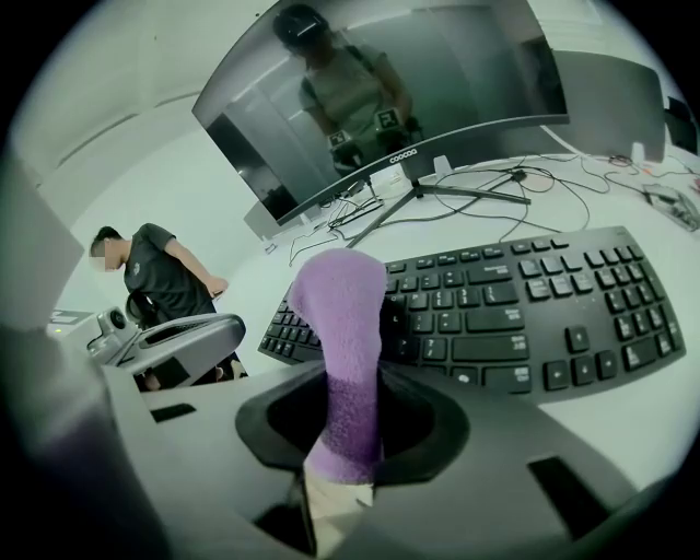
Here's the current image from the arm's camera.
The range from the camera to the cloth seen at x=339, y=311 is 3.8 in.
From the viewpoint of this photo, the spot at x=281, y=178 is 11.3 in away.
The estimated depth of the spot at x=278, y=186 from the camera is 11.8 in.
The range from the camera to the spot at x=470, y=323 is 3.8 in.
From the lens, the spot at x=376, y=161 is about 9.3 in away.
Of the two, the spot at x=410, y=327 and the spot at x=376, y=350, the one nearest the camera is the spot at x=376, y=350.
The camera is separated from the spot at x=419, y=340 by 4.3 in.
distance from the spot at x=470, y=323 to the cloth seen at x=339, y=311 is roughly 3.4 in
